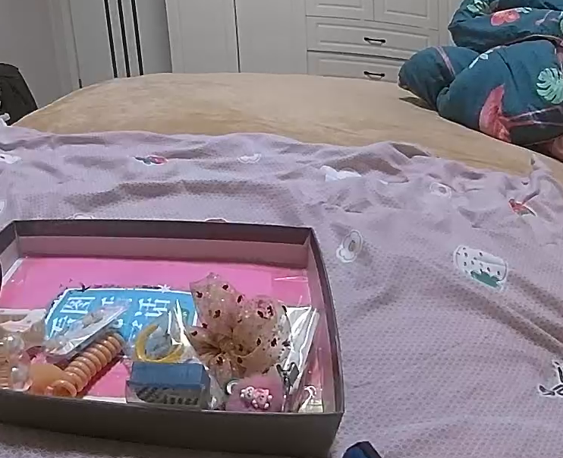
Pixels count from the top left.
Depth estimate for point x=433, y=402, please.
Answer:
about 29.5 centimetres
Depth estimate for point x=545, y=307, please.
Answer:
about 39.3 centimetres
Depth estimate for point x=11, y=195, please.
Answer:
about 52.3 centimetres
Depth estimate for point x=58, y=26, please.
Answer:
about 300.9 centimetres
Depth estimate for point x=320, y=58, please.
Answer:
about 264.0 centimetres
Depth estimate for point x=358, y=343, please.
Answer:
about 34.8 centimetres
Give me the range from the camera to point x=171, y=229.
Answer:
about 43.5 centimetres
